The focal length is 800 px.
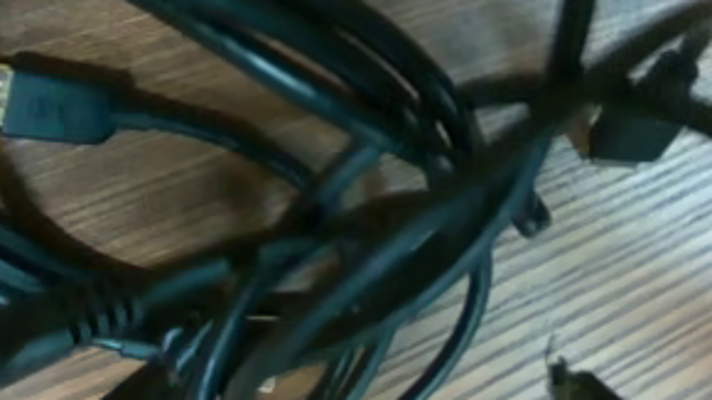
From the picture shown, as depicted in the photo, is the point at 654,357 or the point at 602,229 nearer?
the point at 602,229

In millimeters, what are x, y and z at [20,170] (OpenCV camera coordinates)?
(-68, -6, 164)

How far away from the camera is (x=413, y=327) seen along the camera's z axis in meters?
0.225

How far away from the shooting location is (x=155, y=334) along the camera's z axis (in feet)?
0.516

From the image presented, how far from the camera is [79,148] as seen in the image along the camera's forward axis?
0.167m

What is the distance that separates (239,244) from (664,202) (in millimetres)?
147

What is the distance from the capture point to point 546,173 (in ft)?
0.747

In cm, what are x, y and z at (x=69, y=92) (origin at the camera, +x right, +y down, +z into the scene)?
(-5.5, -2.1, 15.5)

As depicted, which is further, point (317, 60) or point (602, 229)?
point (602, 229)

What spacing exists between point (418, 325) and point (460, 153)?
6.4 cm

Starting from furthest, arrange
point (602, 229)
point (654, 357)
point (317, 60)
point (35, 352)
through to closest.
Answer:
point (654, 357), point (602, 229), point (317, 60), point (35, 352)

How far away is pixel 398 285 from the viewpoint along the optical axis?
0.164 meters

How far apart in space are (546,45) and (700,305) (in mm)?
129

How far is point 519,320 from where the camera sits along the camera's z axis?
244mm

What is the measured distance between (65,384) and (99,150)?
0.181 ft

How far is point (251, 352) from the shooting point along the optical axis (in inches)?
6.18

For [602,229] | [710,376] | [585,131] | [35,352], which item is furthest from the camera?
[710,376]

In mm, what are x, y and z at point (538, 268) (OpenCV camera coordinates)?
(55, 20, 240)

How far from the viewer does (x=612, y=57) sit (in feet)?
0.690

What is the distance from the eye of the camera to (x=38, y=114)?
0.154 meters

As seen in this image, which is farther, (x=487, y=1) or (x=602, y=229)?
(x=602, y=229)

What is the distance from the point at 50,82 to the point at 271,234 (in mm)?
54

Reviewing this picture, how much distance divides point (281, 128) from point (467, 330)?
79 millimetres
